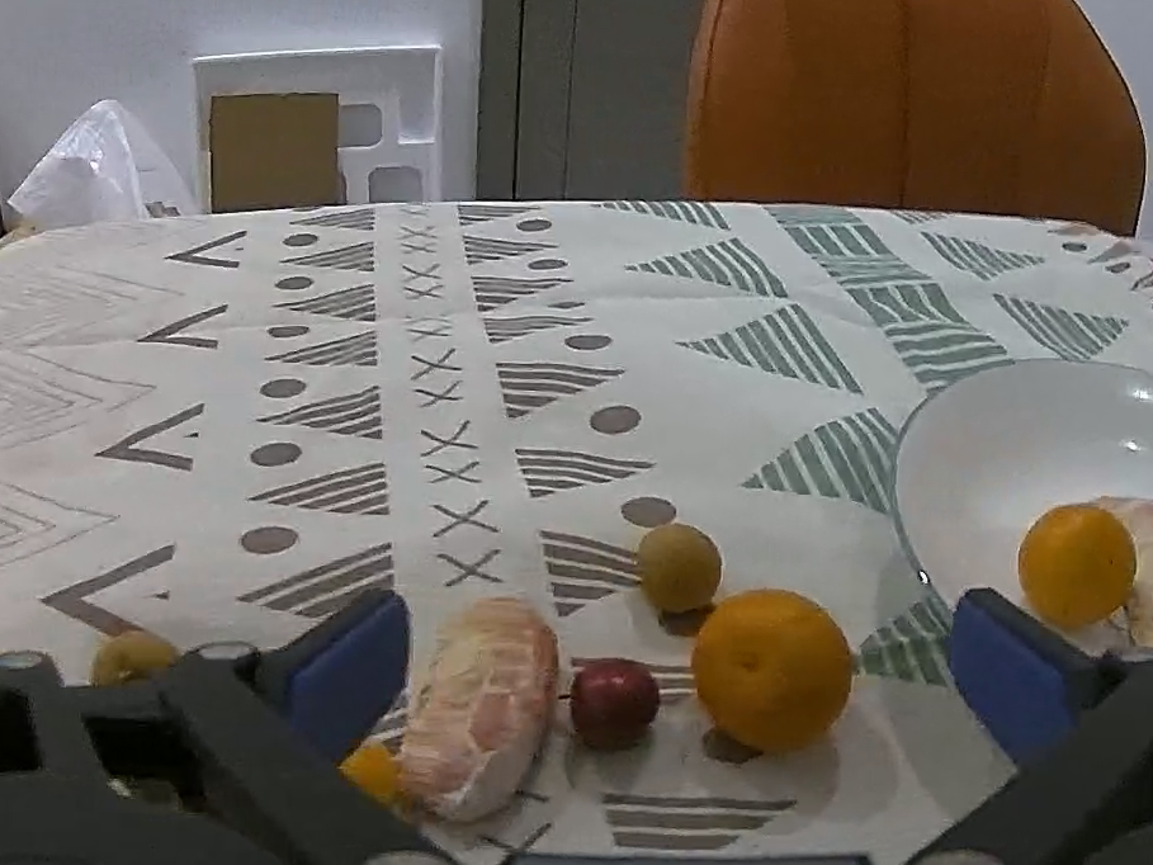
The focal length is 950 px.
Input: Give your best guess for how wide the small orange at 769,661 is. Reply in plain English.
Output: 4.3 centimeters
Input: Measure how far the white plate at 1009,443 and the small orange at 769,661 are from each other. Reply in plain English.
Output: About 15.2 centimeters, straight-line.
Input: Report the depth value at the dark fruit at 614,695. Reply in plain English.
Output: Close to 23.0 centimeters.
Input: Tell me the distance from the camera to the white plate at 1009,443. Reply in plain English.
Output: 33.4 centimeters.
